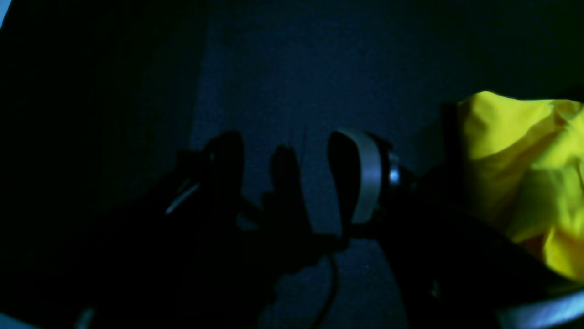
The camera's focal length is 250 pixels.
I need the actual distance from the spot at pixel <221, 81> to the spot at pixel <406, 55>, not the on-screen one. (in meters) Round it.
approx. 0.18 m

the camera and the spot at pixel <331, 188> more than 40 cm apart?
no

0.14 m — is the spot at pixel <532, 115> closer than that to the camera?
no

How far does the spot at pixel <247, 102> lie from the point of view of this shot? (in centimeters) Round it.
approx. 22 cm

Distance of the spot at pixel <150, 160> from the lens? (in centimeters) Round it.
approx. 21 cm

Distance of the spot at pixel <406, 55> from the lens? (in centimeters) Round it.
approx. 24 cm

